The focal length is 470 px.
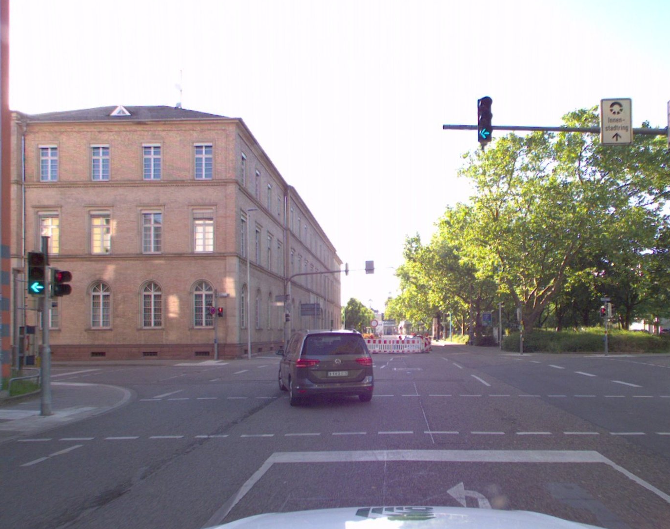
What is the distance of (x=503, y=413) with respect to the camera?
810 cm

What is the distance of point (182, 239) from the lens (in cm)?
2860

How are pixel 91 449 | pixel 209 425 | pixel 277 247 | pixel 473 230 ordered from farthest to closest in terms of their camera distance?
pixel 277 247, pixel 473 230, pixel 209 425, pixel 91 449

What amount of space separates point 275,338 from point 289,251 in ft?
26.2

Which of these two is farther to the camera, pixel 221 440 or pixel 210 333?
pixel 210 333

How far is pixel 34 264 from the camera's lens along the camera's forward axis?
9.96m

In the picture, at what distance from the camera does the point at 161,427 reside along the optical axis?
8.17m

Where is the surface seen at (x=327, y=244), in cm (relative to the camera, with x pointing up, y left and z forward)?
(235, 70, 6406)

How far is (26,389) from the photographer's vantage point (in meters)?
12.3

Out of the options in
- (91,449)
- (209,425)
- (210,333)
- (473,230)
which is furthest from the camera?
(473,230)

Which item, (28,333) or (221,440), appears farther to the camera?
(28,333)

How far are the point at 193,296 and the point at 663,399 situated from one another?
24.3 m

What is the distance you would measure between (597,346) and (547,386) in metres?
19.4

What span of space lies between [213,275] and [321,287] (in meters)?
31.4

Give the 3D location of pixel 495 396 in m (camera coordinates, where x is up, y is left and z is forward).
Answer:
(-2.97, -3.70, 10.21)

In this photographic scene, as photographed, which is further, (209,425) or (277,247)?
(277,247)

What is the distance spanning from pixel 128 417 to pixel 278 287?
28.6 metres

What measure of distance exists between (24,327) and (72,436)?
6687 millimetres

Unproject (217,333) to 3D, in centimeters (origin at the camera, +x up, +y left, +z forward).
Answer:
(-395, 654, 2748)

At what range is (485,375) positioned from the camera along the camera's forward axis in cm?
1496

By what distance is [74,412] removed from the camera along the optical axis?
33.5ft

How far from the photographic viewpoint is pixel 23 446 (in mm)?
7138

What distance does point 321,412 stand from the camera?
889 cm
